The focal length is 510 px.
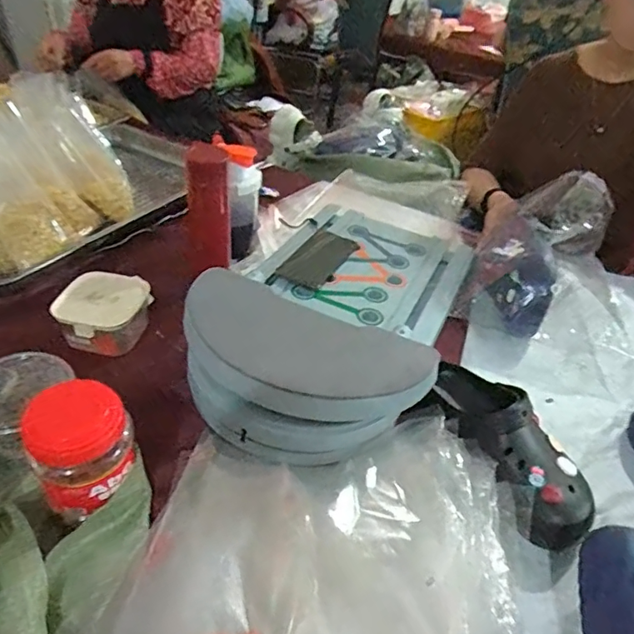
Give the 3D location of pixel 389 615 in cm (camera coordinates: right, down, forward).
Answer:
(6.7, 27.4, 46.6)

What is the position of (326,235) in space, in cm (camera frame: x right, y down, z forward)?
(1.7, -13.9, 86.8)

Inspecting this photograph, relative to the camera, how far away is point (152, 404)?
26.33 inches

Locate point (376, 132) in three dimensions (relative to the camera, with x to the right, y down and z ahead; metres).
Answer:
(0.156, -0.487, 1.346)

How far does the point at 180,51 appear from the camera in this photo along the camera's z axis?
1347 mm

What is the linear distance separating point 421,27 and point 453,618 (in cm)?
267.2

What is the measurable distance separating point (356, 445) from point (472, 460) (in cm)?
13.0

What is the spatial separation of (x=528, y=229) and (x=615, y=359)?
0.239 meters

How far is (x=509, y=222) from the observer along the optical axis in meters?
0.882

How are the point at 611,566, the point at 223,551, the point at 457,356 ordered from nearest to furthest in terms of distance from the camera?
the point at 611,566 → the point at 223,551 → the point at 457,356

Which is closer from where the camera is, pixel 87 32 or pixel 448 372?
pixel 448 372

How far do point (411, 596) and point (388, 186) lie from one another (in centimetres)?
85.8

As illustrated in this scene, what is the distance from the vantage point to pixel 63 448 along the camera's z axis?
44.5 centimetres

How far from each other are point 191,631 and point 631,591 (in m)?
0.371

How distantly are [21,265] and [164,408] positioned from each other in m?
0.345

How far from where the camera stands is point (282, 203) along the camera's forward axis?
40.54 inches

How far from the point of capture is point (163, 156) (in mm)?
1175

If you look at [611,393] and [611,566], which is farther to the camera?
[611,393]

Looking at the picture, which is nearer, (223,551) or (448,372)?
(223,551)

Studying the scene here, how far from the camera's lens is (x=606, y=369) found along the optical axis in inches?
30.13

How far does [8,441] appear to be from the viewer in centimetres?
53.9

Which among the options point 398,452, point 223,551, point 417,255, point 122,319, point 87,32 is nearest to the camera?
point 223,551

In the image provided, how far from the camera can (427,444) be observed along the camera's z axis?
0.597 metres
